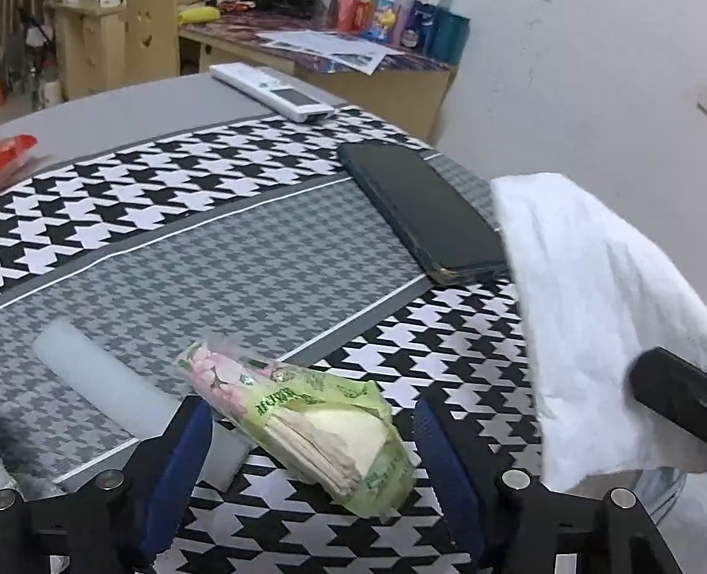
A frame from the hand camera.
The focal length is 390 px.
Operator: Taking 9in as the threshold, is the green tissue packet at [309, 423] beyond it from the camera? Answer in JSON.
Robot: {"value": false}
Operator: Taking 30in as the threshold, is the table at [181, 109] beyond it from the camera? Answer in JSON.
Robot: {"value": false}
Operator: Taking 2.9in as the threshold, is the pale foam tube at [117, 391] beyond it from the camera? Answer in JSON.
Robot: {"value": true}
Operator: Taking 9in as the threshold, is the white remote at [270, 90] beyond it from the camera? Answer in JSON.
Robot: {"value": true}
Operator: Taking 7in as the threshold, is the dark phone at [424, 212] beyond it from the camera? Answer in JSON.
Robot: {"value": true}
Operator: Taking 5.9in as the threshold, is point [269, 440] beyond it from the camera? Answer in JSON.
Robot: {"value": false}
